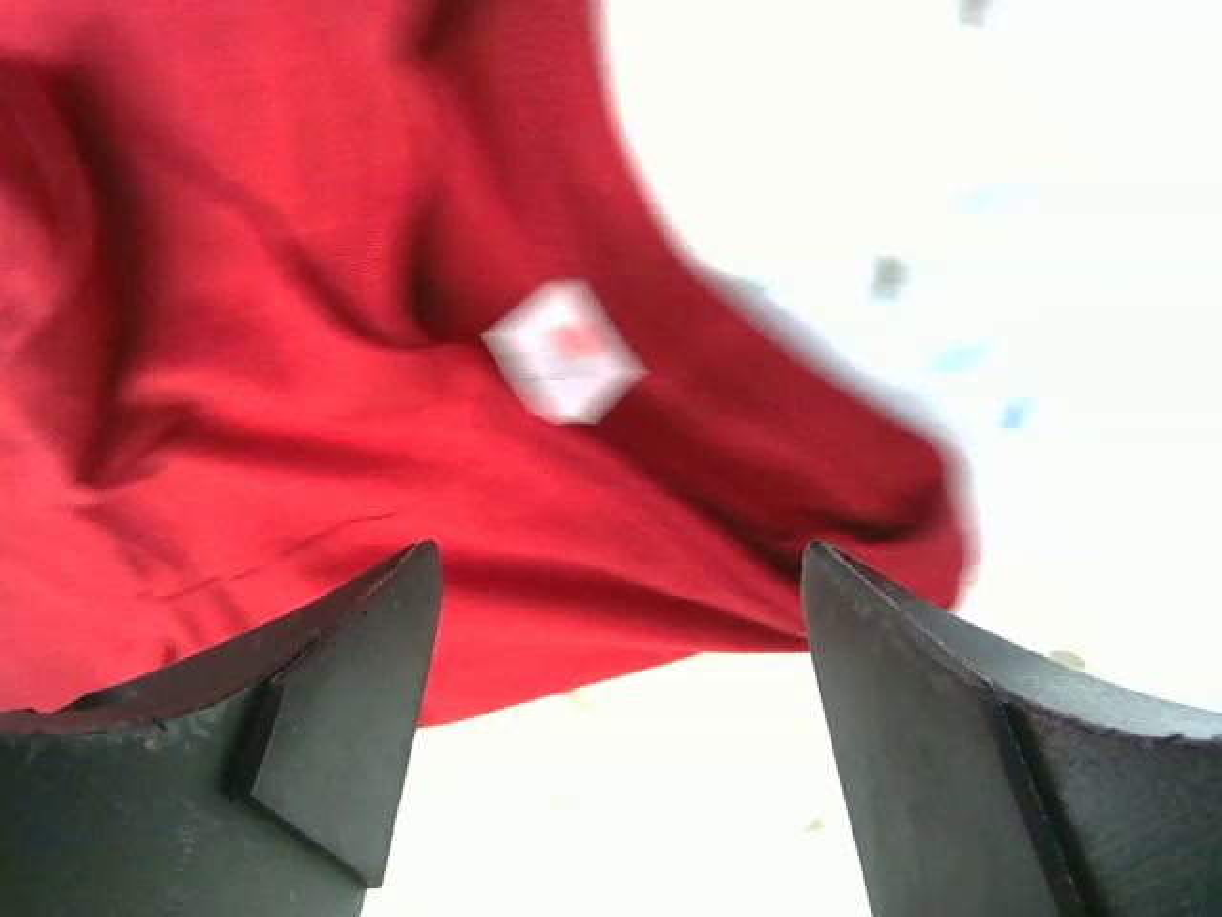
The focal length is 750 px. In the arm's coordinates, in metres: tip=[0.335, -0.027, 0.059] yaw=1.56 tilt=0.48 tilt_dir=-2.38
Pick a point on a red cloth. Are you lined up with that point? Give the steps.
Red cloth: at (277, 209)
Where the gripper would land: (683, 453)
Error right in the picture: about -0.109 m
Error up in the picture: about 0.051 m
Picture right, in the arm's axes = (cos(yaw), sin(yaw)) = (cos(1.56), sin(1.56)) = (0.011, 1.000)
Picture up, in the arm's axes = (-sin(yaw), cos(yaw)) = (-1.000, 0.011)
Move = error right * picture right + error up * picture up = -0.109 * (0.011, 1.000) + 0.051 * (-1.000, 0.011) = (-0.052, -0.108) m
New position = tip + move = (0.335, -0.027) + (-0.052, -0.108) = (0.283, -0.135) m
Length of the move = sqrt((-0.052)^2 + (-0.108)^2) = 0.120 m
Lined up (within 0.02 m)? 0.120 >= 0.02, so no
